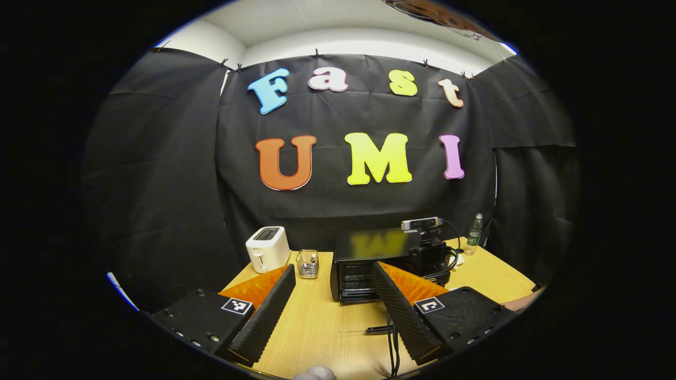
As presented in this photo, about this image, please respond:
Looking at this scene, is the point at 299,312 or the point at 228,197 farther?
the point at 228,197

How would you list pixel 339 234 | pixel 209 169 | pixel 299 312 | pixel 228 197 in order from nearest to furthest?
pixel 299 312 → pixel 339 234 → pixel 209 169 → pixel 228 197

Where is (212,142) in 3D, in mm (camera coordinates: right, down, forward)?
(-601, -282, 619)

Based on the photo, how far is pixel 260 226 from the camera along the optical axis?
75.9cm

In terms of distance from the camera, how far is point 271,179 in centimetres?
74.3

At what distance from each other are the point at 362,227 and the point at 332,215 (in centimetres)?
15.5

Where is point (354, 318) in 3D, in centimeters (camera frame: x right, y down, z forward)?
(4.7, 35.6, 31.1)

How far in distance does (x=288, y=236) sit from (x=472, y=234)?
2.701ft

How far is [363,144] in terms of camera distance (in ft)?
2.420

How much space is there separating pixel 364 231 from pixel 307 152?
46.2 centimetres

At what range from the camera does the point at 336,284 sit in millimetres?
366

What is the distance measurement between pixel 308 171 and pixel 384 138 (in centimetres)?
40.7

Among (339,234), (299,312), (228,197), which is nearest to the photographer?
(299,312)

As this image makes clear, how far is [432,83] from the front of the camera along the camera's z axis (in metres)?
0.704

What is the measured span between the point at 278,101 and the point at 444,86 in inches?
41.21

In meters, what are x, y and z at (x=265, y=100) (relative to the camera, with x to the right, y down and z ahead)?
(-0.373, -0.564, 0.704)

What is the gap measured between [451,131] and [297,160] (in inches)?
34.24

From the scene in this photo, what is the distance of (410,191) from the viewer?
2.463 feet

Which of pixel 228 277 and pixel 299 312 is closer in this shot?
pixel 299 312

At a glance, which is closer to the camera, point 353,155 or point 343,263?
point 343,263

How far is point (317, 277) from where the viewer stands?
509 mm

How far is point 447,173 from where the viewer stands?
745 mm

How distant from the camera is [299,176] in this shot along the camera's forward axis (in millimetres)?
745
